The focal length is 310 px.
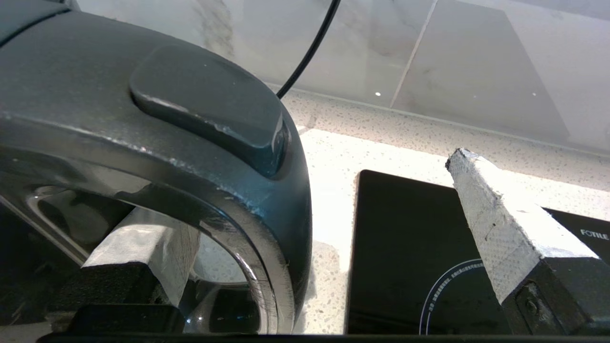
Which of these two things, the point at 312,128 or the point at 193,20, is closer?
the point at 193,20

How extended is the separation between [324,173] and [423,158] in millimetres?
138

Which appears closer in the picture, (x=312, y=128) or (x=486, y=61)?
(x=486, y=61)

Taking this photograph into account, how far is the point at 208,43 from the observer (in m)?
0.333

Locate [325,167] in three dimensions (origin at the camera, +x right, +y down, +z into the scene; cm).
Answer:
(2.5, -1.0, 38.9)

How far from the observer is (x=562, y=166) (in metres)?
0.406

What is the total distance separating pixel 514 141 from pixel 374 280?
257 millimetres

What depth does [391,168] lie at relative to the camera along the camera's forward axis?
399 mm

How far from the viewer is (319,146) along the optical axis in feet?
1.319

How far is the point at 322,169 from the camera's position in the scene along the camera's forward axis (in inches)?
15.20

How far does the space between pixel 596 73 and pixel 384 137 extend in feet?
0.726

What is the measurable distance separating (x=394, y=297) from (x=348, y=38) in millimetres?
266

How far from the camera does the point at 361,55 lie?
326 mm

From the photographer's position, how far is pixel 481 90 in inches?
13.41

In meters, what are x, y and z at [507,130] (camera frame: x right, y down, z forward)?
(0.249, -0.055, 0.378)

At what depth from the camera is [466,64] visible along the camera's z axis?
1.051 ft

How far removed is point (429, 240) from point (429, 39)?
0.703 ft

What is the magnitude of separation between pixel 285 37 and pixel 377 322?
0.980ft

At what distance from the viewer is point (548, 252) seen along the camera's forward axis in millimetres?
79

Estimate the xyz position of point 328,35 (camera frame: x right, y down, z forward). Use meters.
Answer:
(0.024, -0.143, 0.315)

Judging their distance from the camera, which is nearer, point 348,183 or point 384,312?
point 384,312
